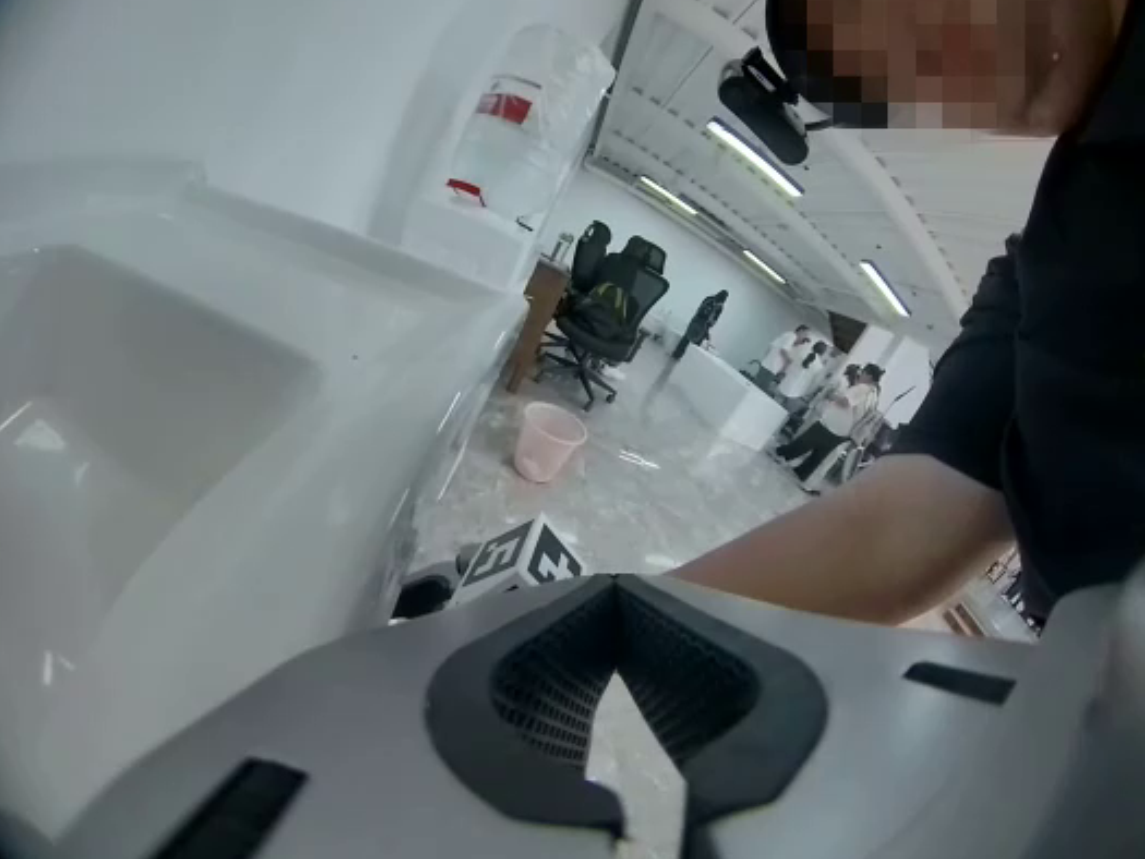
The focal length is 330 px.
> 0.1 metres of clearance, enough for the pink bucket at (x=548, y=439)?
Nope.
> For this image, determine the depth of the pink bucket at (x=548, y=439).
It's roughly 1.212 metres from the lens.
